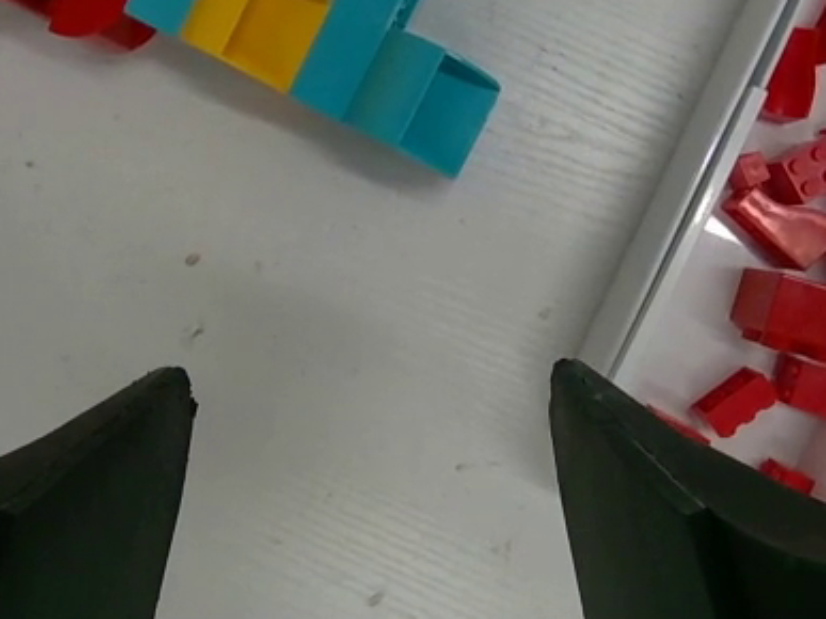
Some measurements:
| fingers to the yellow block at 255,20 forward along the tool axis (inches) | 5.3 |
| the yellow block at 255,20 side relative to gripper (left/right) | left |
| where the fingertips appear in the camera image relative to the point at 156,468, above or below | above |
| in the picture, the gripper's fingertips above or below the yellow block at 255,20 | below |
